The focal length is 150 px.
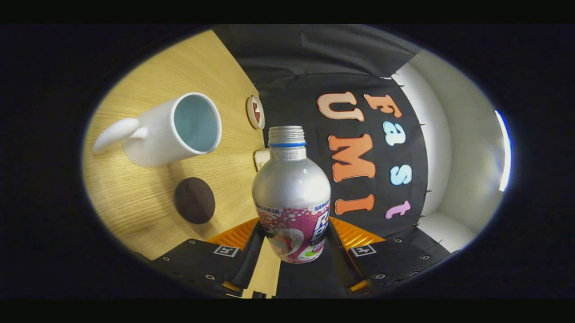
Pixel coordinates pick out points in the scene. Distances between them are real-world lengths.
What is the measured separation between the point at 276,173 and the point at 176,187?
0.615 ft

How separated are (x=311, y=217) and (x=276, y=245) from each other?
0.192 feet

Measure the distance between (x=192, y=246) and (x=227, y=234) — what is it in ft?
0.126

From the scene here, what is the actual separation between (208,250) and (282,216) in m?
0.062

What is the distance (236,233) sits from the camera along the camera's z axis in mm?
104

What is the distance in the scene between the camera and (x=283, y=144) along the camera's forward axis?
104 mm

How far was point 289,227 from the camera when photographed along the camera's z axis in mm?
104

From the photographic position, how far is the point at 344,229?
0.110 m

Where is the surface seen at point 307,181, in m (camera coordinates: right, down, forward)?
(0.011, 0.014, 0.102)

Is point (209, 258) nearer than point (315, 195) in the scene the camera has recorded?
Yes

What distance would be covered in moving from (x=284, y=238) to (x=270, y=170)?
70 mm

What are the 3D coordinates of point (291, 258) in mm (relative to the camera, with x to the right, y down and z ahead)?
(0, 117, 122)

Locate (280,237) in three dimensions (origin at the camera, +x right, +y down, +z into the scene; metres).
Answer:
(-0.010, 0.074, 0.111)

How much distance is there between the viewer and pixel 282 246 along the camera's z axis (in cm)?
11.7

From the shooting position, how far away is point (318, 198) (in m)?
0.102

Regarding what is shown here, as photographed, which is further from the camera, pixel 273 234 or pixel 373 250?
pixel 273 234

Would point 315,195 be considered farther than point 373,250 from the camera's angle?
Yes

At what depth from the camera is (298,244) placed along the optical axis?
0.112m

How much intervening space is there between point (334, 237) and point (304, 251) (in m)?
0.040

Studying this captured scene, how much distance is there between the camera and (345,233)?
0.103 meters

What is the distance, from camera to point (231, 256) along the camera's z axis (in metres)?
0.063
